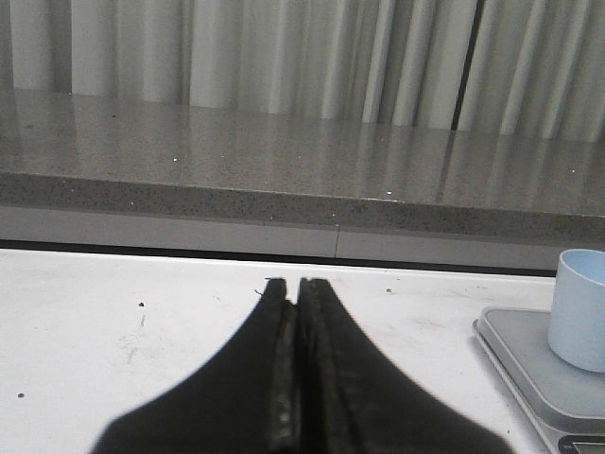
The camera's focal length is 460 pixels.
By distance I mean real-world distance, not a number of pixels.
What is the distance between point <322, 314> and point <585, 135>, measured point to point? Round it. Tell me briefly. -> Best guess: 120cm.
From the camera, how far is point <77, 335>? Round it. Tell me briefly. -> 42cm, roughly.
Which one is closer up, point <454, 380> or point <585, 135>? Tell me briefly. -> It looks like point <454, 380> is nearer.
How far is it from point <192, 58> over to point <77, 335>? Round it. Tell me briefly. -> Roughly 74cm in a straight line.
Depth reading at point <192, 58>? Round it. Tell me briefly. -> The depth is 102cm.
